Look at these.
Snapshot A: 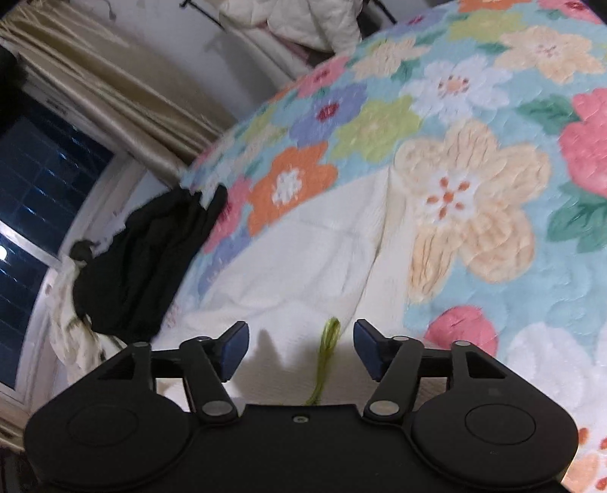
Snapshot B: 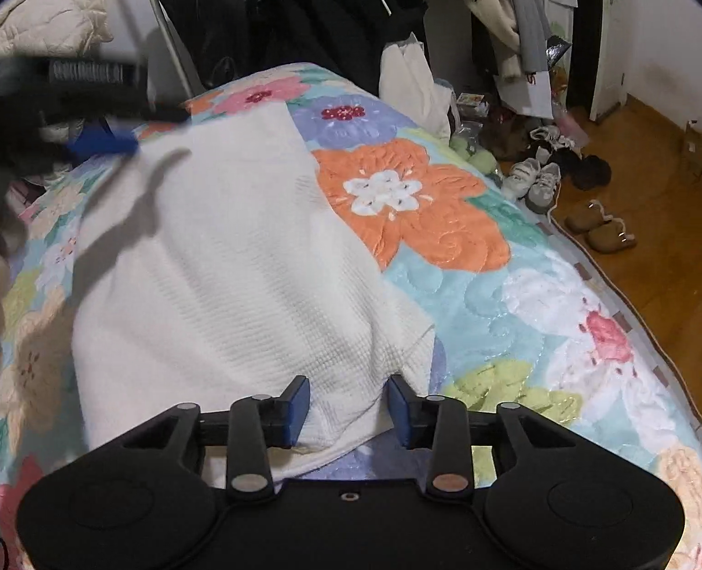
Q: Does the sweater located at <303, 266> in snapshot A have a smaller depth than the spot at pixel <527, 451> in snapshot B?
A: No
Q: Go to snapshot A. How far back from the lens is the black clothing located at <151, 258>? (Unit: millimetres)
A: 474
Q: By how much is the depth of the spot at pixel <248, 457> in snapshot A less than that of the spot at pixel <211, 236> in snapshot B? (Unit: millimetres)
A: 139
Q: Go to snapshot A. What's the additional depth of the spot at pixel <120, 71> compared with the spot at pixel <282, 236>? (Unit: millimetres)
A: 601
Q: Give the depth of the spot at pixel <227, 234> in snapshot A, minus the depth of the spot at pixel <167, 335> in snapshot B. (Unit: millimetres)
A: 263
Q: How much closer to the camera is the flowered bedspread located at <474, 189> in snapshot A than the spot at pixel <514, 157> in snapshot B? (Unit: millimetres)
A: 940
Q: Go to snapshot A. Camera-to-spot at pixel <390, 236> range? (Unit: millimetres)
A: 198
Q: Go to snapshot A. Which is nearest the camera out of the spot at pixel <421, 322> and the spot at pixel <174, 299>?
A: spot at pixel <421, 322>
